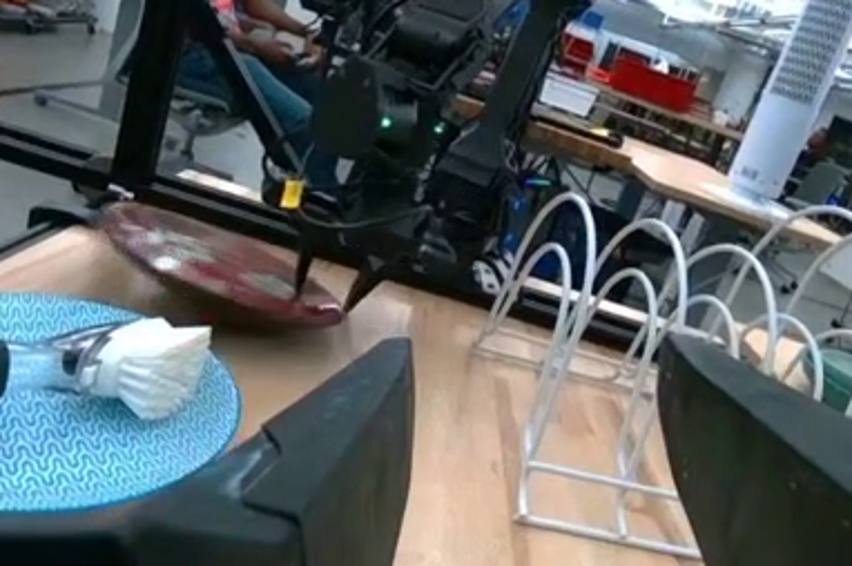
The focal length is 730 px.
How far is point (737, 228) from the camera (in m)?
2.278
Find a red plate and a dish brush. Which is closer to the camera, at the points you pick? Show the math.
Red plate: pixel (255, 299), depth ≈ 58.3 cm
Dish brush: pixel (137, 362), depth ≈ 40.1 cm
Comparison: 40.1 < 58.3
Closer to the camera: dish brush
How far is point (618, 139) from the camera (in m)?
2.416
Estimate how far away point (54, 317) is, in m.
0.466
